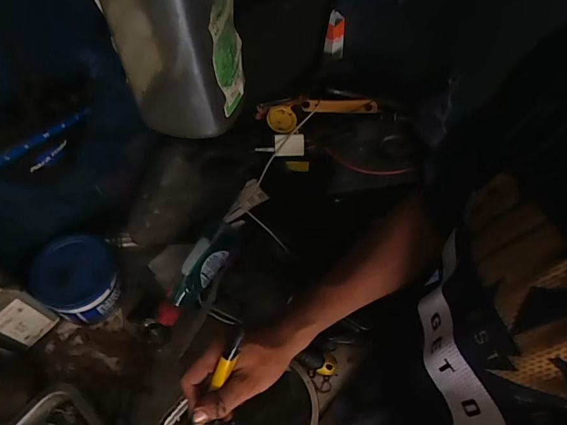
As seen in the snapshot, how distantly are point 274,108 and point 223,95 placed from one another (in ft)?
1.609

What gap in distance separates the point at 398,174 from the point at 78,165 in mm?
467

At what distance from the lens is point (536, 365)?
232mm

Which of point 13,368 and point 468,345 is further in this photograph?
point 13,368

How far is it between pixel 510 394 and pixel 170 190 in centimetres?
41.8

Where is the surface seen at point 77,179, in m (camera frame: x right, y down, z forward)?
(-0.284, -0.046, 0.538)

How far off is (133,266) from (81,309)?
105 mm

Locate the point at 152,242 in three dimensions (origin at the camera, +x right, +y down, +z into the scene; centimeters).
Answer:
(-19.7, 4.6, 59.0)

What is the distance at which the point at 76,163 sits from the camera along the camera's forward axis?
1.687 feet

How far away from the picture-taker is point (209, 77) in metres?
0.196

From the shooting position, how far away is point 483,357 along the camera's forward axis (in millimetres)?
276

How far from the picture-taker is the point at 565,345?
212mm

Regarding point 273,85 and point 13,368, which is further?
point 273,85

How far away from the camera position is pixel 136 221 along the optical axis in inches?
21.82

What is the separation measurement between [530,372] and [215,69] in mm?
248

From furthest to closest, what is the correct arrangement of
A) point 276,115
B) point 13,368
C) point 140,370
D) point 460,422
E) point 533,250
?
point 276,115
point 140,370
point 13,368
point 460,422
point 533,250

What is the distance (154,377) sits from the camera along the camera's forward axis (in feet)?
1.808

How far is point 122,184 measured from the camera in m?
0.594

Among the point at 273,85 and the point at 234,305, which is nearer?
the point at 234,305

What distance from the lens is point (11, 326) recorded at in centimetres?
49.5

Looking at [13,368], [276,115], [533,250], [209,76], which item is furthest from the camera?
[276,115]

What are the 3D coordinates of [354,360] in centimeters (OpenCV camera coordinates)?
(9.9, 20.8, 55.5)

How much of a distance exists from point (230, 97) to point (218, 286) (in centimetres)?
44.0
